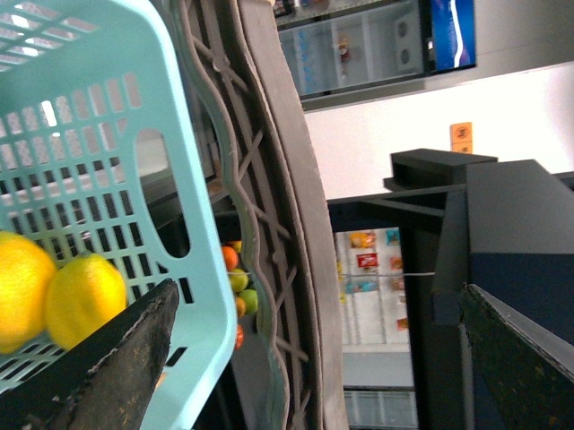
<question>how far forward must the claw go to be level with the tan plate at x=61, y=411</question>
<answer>not in the image</answer>
<question>Where in the image do you see a light blue basket, and how far from the camera (in cm)?</question>
<answer>x=108, y=107, 28.1 centimetres</answer>
